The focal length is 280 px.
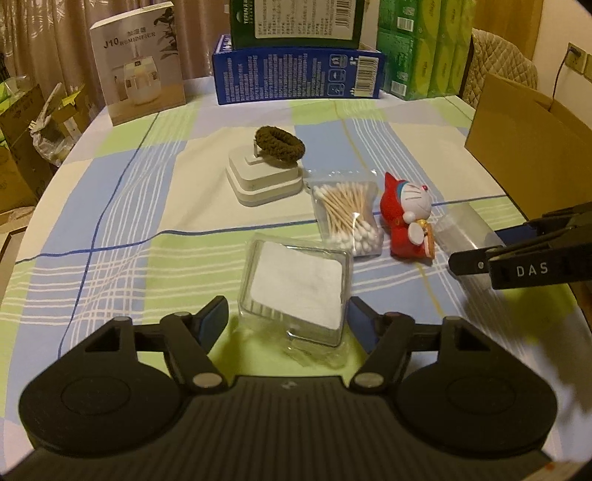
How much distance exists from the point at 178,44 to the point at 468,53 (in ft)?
4.021

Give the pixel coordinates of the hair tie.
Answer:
[279,143]

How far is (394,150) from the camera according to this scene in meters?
0.321

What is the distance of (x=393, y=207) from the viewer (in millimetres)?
207

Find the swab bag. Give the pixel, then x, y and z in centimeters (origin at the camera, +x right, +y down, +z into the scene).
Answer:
(349, 214), at (4.9, -1.7, 21.8)

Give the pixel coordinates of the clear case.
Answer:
(296, 288)

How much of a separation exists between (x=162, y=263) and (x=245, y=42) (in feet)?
1.089

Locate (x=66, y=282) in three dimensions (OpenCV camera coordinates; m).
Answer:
(-0.197, 0.042, 0.184)

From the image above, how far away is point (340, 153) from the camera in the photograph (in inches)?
12.15

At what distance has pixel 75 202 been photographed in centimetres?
24.9

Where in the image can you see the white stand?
[264, 182]

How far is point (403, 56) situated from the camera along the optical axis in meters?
0.390

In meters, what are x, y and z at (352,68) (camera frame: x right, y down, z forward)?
(0.104, -0.270, 0.381)

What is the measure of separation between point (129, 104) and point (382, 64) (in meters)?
0.419

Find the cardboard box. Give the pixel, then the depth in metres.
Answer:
(518,148), 0.237 metres

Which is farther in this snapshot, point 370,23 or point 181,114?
point 370,23

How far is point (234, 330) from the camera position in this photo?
0.171 meters

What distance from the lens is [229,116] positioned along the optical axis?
36.7 cm

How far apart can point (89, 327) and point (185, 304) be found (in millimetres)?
83

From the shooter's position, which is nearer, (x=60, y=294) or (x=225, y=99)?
(x=60, y=294)

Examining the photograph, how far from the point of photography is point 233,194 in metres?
0.256

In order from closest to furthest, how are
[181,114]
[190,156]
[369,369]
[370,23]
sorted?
[369,369] → [190,156] → [181,114] → [370,23]

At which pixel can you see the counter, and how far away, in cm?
[122,207], 24.4 cm
